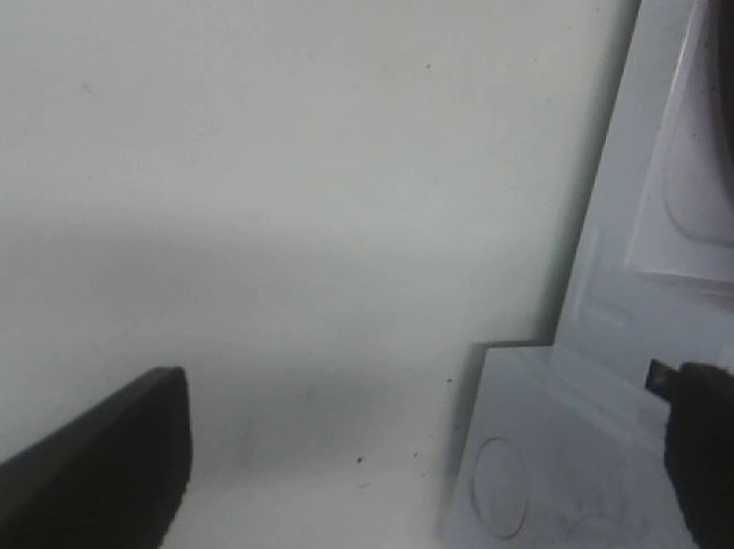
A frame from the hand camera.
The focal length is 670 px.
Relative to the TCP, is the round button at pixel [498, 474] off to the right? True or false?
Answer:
True
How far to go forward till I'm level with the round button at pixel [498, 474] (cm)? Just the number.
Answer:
11.9
